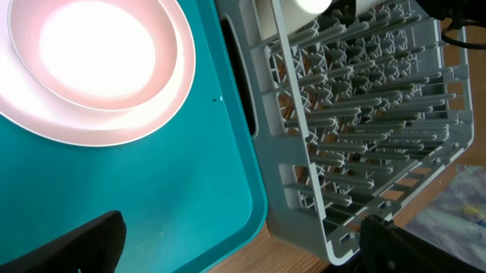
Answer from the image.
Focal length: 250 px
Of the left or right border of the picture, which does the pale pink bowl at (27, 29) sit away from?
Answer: Right
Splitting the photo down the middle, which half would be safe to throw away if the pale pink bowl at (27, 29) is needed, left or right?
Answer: Right
